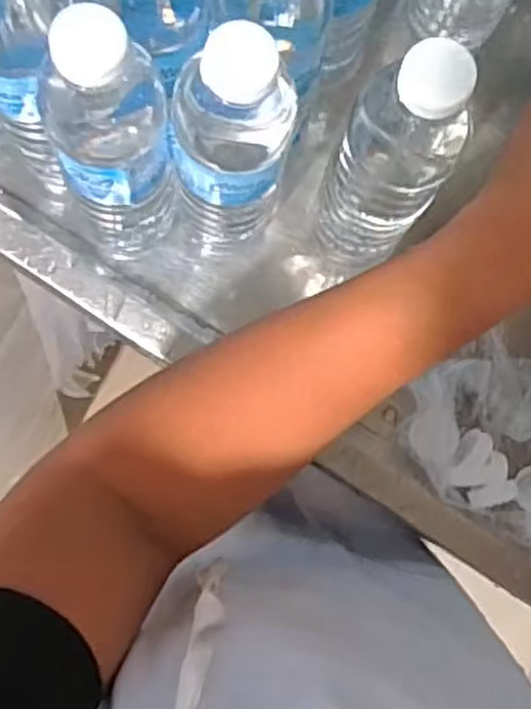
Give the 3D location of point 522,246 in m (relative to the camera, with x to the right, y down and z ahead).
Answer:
(0.108, -0.045, 0.319)

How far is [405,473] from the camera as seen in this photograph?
1.626 feet

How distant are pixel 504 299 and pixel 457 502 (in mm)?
201

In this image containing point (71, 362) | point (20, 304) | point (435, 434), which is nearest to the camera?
point (435, 434)

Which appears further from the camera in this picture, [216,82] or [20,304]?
[20,304]

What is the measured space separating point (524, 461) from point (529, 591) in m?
0.085

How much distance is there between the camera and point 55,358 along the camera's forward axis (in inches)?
34.82

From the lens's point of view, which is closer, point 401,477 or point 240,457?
point 240,457

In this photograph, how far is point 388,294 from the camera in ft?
1.089

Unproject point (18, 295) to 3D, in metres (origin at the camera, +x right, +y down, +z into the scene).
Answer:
(-0.225, -0.053, 0.700)

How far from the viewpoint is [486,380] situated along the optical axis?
0.493 meters

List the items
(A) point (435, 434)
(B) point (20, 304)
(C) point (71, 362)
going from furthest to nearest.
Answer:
1. (C) point (71, 362)
2. (B) point (20, 304)
3. (A) point (435, 434)

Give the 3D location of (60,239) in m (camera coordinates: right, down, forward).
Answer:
(-0.134, -0.076, 0.504)

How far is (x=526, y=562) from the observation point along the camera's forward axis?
1.616 ft

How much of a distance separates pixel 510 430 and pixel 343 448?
0.107 metres

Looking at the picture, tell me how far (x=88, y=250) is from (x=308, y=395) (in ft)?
0.783

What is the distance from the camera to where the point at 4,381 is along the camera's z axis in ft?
2.544

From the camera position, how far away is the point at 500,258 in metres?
0.322

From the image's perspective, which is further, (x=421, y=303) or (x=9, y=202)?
(x=9, y=202)

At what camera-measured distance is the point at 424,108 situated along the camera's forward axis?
315 millimetres

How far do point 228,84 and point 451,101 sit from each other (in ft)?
0.302

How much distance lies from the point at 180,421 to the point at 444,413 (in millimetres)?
222

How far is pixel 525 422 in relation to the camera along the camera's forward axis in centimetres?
48.6
